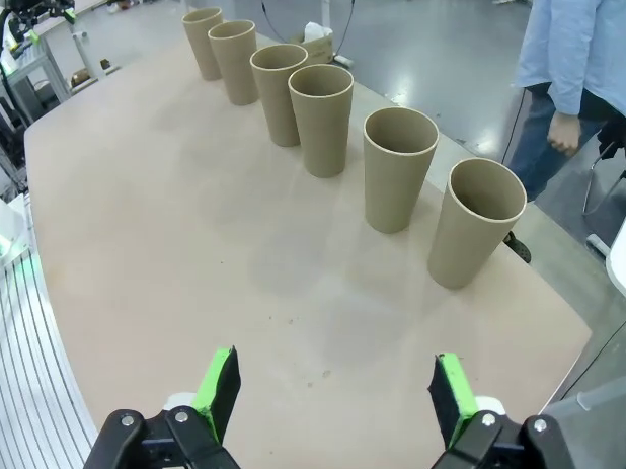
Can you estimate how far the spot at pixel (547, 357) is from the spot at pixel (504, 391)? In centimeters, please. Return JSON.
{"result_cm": 7.8}
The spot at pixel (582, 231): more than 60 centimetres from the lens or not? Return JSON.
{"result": true}
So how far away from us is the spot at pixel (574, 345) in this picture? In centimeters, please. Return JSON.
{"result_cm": 38.0}
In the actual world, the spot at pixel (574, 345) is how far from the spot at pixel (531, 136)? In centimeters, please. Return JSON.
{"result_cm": 70.7}
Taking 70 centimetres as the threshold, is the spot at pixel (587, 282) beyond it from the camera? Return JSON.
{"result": true}
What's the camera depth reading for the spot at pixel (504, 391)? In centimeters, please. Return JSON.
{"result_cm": 36.3}
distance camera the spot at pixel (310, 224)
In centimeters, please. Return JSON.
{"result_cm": 51.8}
